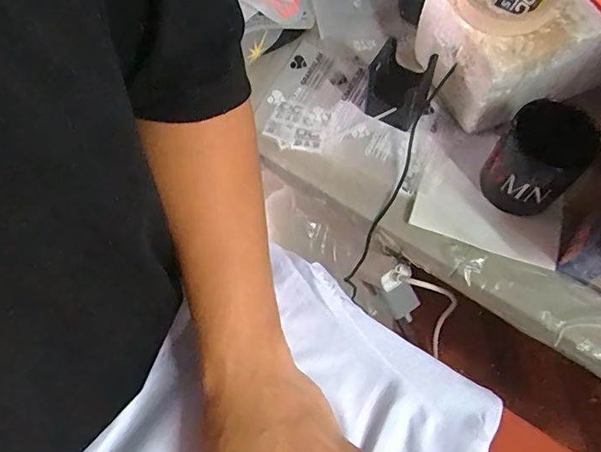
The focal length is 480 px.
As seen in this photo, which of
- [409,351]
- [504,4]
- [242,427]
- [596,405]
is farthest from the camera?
[596,405]

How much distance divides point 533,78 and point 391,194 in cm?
18.7

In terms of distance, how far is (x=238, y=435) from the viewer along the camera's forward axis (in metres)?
0.278

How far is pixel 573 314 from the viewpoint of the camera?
0.481 meters

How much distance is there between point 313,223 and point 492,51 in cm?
30.9

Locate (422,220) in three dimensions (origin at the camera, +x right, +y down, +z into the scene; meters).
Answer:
(0.132, -0.006, 0.525)

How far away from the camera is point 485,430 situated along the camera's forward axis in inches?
12.47

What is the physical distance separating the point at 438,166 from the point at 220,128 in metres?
0.330

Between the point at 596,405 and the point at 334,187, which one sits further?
the point at 596,405

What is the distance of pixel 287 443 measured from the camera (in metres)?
0.275

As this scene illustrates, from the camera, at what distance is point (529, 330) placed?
19.47 inches

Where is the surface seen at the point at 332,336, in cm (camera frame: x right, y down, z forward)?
(2.3, 7.9, 34.7)

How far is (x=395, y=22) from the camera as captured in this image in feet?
2.171

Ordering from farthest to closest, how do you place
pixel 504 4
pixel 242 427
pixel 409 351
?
pixel 504 4
pixel 409 351
pixel 242 427

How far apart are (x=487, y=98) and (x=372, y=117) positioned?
5.18 inches

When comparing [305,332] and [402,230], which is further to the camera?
[402,230]

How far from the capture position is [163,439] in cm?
32.3

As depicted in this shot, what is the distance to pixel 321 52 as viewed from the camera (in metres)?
0.624

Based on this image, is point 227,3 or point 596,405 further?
point 596,405

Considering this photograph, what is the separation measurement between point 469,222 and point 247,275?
12.23 inches

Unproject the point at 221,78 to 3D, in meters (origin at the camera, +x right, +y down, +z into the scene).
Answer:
(-0.053, -0.099, 0.321)

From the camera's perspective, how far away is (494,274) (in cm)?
50.1
